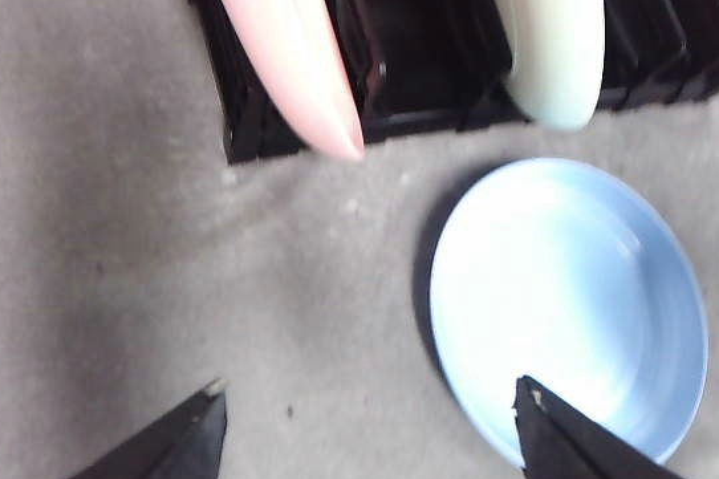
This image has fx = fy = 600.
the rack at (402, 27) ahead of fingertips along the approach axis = 33.3cm
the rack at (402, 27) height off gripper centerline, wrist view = Up by 7.1cm
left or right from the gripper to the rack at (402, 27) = Right
